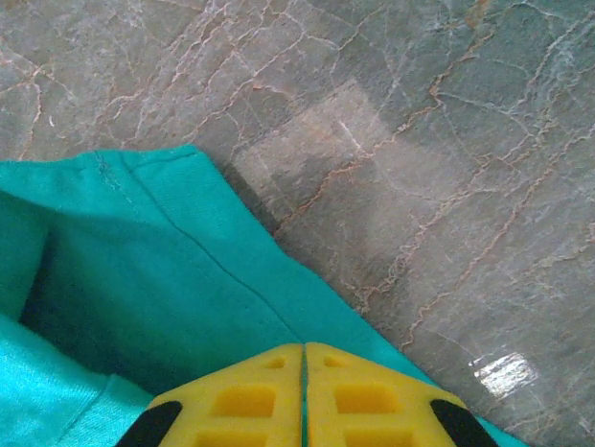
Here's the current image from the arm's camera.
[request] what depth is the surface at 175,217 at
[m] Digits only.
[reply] 0.099
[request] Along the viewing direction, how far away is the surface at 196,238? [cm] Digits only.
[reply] 10.0
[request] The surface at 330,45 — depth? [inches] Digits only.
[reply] 4.0
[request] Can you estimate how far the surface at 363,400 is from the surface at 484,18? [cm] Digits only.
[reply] 10.0
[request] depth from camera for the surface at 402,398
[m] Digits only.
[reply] 0.065
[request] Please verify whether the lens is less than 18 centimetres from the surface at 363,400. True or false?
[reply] True
